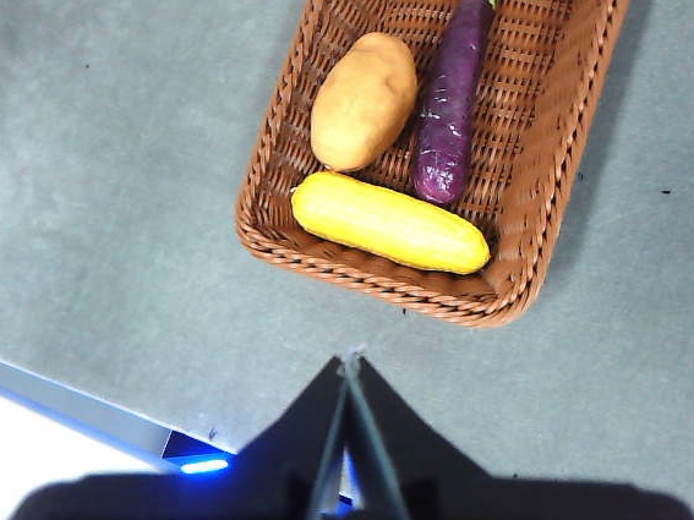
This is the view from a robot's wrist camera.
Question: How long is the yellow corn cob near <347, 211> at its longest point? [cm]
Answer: 13.0 cm

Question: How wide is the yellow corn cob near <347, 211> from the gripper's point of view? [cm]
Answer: 4.0 cm

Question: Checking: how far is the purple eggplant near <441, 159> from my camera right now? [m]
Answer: 0.339 m

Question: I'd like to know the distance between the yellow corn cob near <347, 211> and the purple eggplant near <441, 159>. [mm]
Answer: 66 mm

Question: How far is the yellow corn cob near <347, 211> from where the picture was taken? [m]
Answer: 0.345 m

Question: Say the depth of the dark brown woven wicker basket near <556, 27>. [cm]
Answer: 38.4 cm

